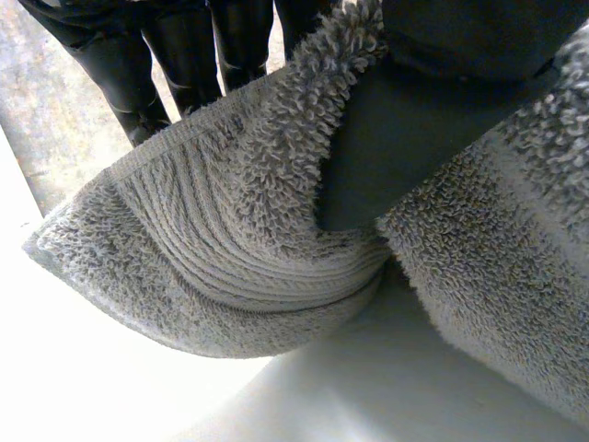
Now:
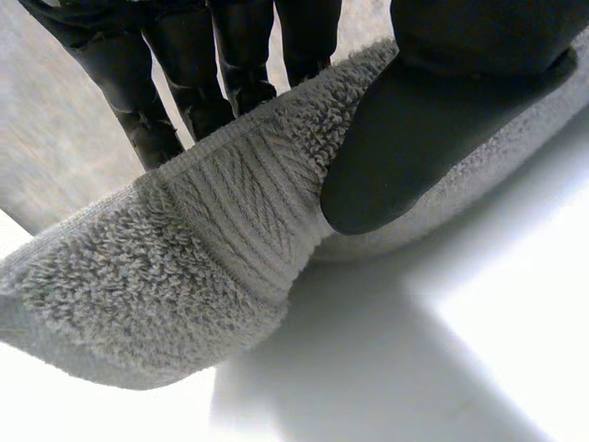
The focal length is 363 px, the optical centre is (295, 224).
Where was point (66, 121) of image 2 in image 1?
[111, 120]
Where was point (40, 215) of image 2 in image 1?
[51, 188]
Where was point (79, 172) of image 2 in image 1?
[102, 165]
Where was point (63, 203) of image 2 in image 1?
[76, 186]
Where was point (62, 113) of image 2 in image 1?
[110, 112]
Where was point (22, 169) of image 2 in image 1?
[55, 145]
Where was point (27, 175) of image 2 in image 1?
[57, 151]
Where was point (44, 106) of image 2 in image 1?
[99, 102]
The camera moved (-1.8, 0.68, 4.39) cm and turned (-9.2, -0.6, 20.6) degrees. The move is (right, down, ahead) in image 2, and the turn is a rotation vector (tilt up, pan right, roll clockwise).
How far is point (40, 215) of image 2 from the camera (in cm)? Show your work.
Match in image 1: (51, 188)
Lens distortion: small
Corrected for the turn = (51, 188) rotated by (9.2, 0.6, -20.6) degrees = (47, 219)
Shift in x = 47 − 40 = 7 px, too small to triangulate
Depth by eye ≈ 63.6 cm
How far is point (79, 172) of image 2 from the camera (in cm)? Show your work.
Match in image 1: (102, 165)
Lens distortion: small
Corrected for the turn = (102, 165) rotated by (9.2, 0.6, -20.6) degrees = (83, 179)
Shift in y = 179 − 172 = 7 px, too small to triangulate
Depth by eye ≈ 63.6 cm
